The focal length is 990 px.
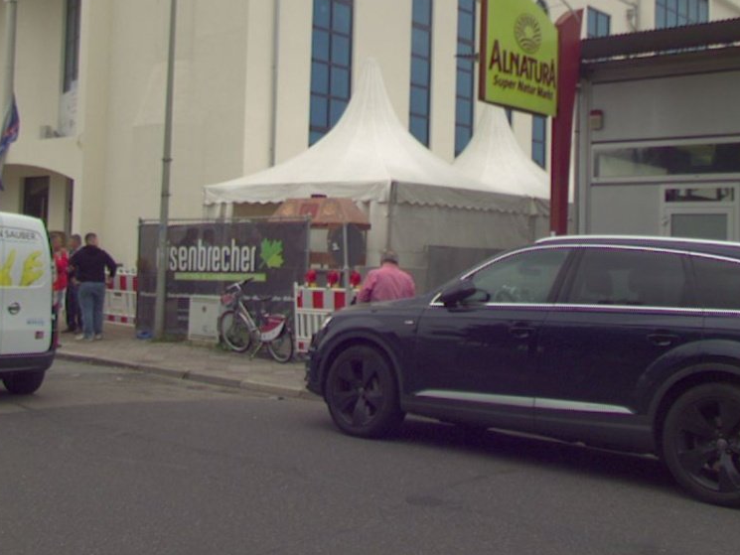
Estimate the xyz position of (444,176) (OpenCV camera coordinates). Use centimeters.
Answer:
(148, -200, 2007)

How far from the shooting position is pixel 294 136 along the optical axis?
24776 mm

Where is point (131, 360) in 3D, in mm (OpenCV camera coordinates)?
(-3390, 1143, 13951)

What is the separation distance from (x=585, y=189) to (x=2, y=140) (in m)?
19.3

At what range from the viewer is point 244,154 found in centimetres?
2344

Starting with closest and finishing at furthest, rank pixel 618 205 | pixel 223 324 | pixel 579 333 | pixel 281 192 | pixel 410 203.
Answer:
pixel 579 333, pixel 223 324, pixel 618 205, pixel 410 203, pixel 281 192

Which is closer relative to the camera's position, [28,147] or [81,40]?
[81,40]

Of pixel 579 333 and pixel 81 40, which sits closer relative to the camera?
pixel 579 333

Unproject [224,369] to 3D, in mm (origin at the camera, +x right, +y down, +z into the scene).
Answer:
(-1979, 1209, 13436)

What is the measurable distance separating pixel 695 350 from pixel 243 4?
62.1 feet

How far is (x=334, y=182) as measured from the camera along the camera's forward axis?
18926 millimetres

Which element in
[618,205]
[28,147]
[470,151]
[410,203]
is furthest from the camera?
[28,147]

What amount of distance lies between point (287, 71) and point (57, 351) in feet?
54.4

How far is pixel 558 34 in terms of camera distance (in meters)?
15.1

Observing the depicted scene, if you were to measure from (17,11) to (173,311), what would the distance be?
1994cm

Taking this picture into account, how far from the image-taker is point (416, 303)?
33.3 ft

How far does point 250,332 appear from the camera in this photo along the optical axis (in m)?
14.3

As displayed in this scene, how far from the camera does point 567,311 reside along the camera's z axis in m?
7.28

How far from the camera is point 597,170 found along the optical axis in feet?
56.6

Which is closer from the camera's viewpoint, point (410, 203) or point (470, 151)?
point (410, 203)

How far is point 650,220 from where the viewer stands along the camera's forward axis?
16.6 metres

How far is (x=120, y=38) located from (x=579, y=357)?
72.7ft

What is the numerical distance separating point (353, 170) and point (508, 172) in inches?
239
